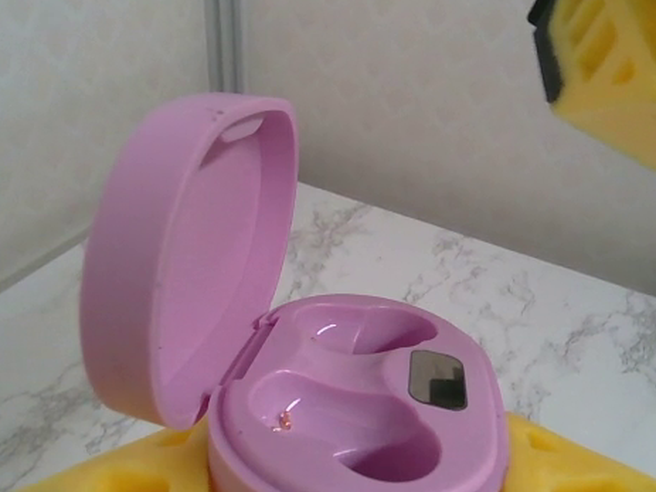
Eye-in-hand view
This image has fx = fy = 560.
In camera coordinates, the spot at pixel 468,258 has a depth of 644 millimeters.
From the lens, the spot at pixel 478,173 is about 717 millimeters away.
The depth of the spot at pixel 510,36 is 618 millimeters.
From the viewpoint of this photo, the spot at pixel 335,84 is 750 millimeters away.
distance from the spot at pixel 510,36 to the spot at pixel 468,258 is roughly 251 millimeters
The distance separating the spot at pixel 335,84 and the spot at pixel 26,238 is roughly 417 millimeters.
From the viewpoint of this photo, the spot at pixel 65,264 is 582 millimeters away.
From the lens, the spot at pixel 26,238 is about 596 millimeters away.
